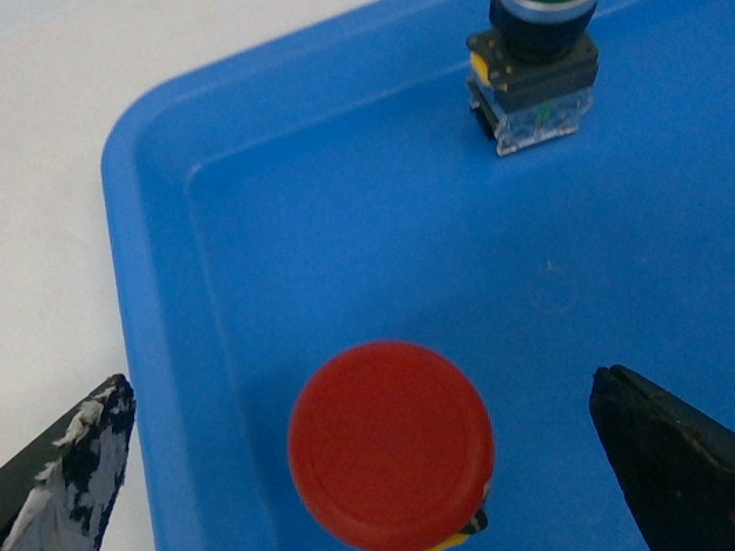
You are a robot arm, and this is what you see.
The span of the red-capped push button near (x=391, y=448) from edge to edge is 3.7 centimetres.
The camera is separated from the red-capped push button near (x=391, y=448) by 9.9 centimetres.
